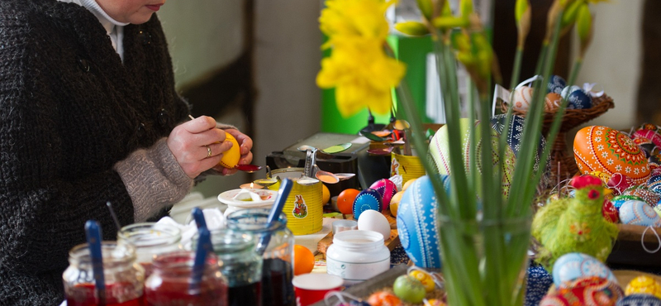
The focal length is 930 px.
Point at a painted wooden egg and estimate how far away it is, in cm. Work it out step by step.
Pixel: (420, 222)
Edges: (420, 177), (421, 267)
Size in pixels = sqrt((421 - 420)^2 + (267 - 177)^2) = 90 px
True size ≈ 11.5 cm
Depth = focal length * true size / size in pixels = 930 * 11.5 / 90 = 118.8 cm
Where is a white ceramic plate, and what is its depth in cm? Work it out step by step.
Pixel: (246, 204)
Edges: (218, 198), (277, 194)
Size in pixels = sqrt((277 - 218)^2 + (198 - 194)^2) = 59 px
True size ≈ 8.3 cm
Depth = focal length * true size / size in pixels = 930 * 8.3 / 59 = 130.8 cm
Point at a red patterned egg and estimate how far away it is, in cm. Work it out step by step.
Pixel: (610, 153)
Edges: (574, 139), (649, 169)
Size in pixels = sqrt((649 - 574)^2 + (169 - 139)^2) = 81 px
True size ≈ 13.3 cm
Depth = focal length * true size / size in pixels = 930 * 13.3 / 81 = 152.7 cm
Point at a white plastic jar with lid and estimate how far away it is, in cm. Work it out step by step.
Pixel: (357, 255)
Edges: (326, 260), (389, 251)
Size in pixels = sqrt((389 - 326)^2 + (260 - 251)^2) = 64 px
True size ≈ 8.1 cm
Depth = focal length * true size / size in pixels = 930 * 8.1 / 64 = 117.7 cm
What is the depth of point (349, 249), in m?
1.184
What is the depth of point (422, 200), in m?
1.183
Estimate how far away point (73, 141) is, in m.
1.489
